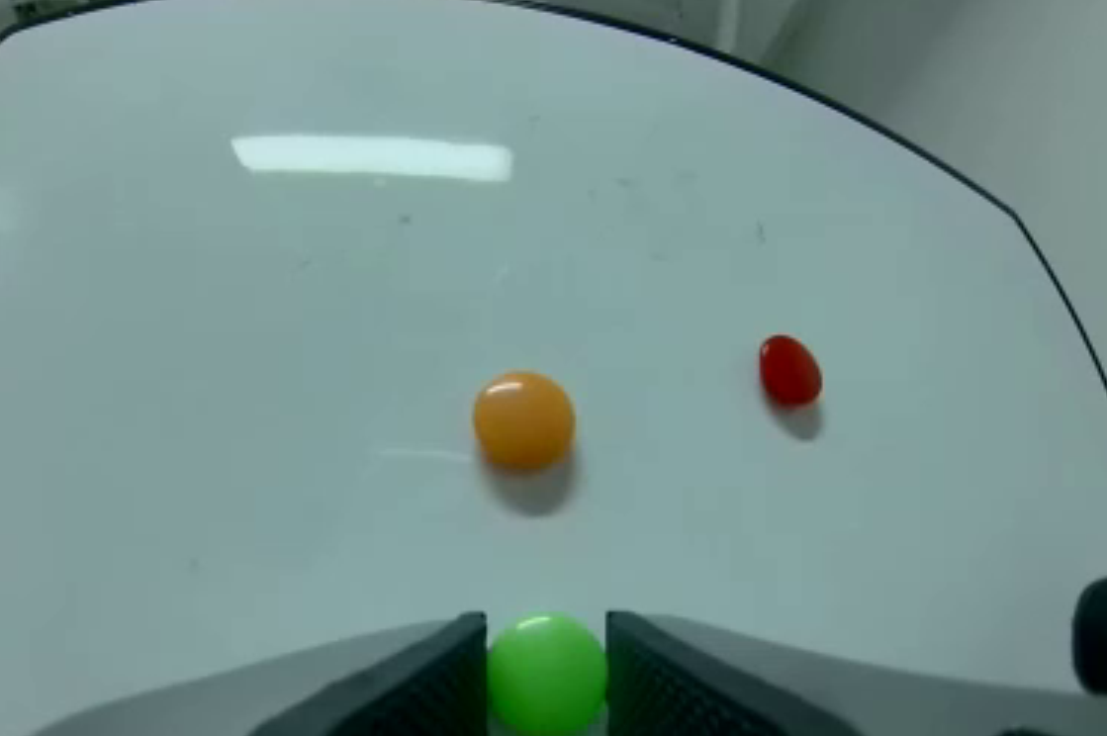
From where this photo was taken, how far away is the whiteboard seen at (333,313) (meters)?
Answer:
about 0.134 m
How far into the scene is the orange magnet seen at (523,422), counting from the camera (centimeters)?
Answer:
about 12.2 cm
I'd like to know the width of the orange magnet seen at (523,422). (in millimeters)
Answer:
about 28 mm
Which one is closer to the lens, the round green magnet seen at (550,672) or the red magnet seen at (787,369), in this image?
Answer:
the round green magnet
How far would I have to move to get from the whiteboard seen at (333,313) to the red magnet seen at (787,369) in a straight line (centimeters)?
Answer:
about 16.0 cm
